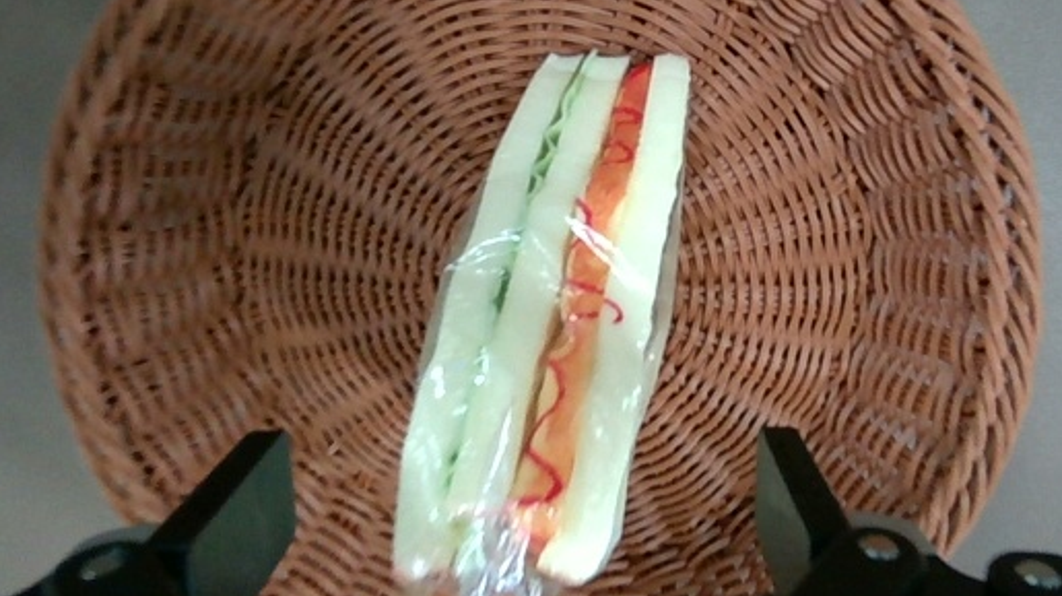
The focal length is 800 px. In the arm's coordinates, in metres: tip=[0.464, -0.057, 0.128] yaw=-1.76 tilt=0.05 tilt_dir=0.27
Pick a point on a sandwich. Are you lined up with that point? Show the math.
Sandwich: at (553, 337)
Spot straight below the gripper: (575, 438)
Gap right in the picture ≈ -0.006 m
Gap up in the picture ≈ 0.019 m
Picture right, in the arm's axes = (cos(yaw), sin(yaw)) = (cos(-1.76), sin(-1.76)) = (-0.188, -0.982)
Picture up, in the arm's axes = (-sin(yaw), cos(yaw)) = (0.982, -0.188)
Move = gap right × picture right + gap up × picture up = -0.006 × (-0.188, -0.982) + 0.019 × (0.982, -0.188) = (0.020, 0.002) m
New position = tip + move = (0.464, -0.057) + (0.020, 0.002) = (0.484, -0.055) m
Distance to move = √(0.020² + 0.002²) = 0.02010 m
Lined up (within 0.02 m)? 0.02010 ≥ 0.02, so no
